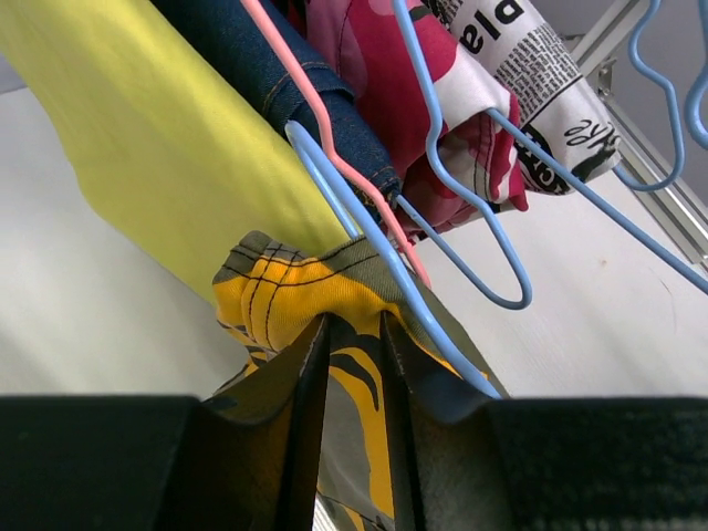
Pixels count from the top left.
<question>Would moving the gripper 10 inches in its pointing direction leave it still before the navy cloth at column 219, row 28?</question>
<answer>No.</answer>
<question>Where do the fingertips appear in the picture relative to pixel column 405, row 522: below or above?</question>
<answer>Above.</answer>
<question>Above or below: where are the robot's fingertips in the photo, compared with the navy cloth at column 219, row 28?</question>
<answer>Below.</answer>
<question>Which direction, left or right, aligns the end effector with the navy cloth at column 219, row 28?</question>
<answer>Left.</answer>
